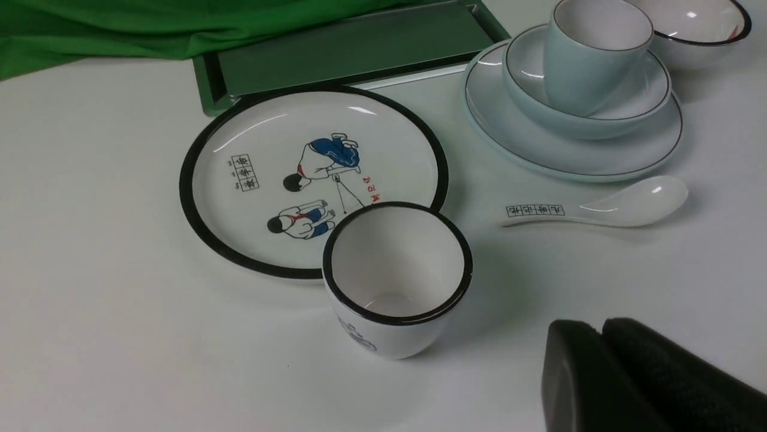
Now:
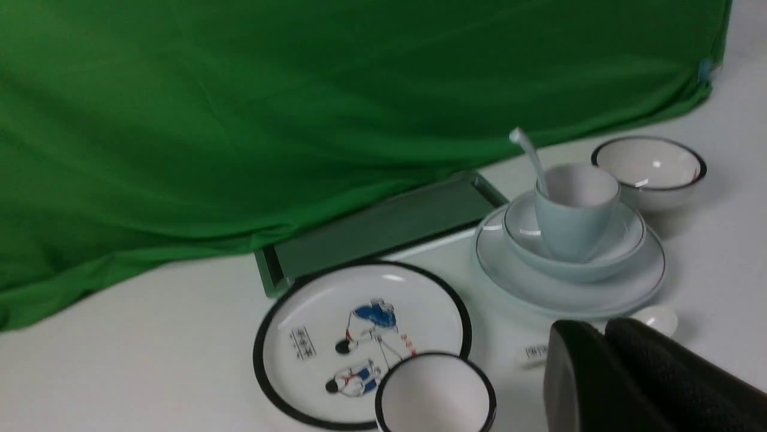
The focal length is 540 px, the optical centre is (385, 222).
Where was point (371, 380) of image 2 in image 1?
[323, 223]
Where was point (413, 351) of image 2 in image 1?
[376, 197]
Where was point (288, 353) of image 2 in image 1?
[224, 182]
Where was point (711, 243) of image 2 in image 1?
[733, 114]
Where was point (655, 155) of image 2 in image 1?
[695, 5]
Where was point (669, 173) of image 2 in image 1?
[703, 27]
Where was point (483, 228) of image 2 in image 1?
[477, 62]
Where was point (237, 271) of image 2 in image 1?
[170, 80]
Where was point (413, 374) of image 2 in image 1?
[374, 223]
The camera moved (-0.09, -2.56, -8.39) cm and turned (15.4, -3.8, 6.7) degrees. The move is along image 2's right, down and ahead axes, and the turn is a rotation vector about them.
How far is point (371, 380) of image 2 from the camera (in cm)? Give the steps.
Same point in image 1: (323, 223)
Lens distortion: small
Corrected for the turn = (323, 223) rotated by (-15.4, 3.8, -6.7) degrees = (367, 377)
Disparity in x = 367 - 371 = -4 px, too small to triangulate
Estimated depth: about 44.1 cm
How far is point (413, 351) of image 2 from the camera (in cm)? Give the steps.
Same point in image 1: (376, 197)
Lens distortion: small
Corrected for the turn = (376, 197) rotated by (-15.4, 3.8, -6.7) degrees = (418, 343)
Disparity in y = 343 - 351 = -8 px, too small to triangulate
Estimated depth: about 46.1 cm
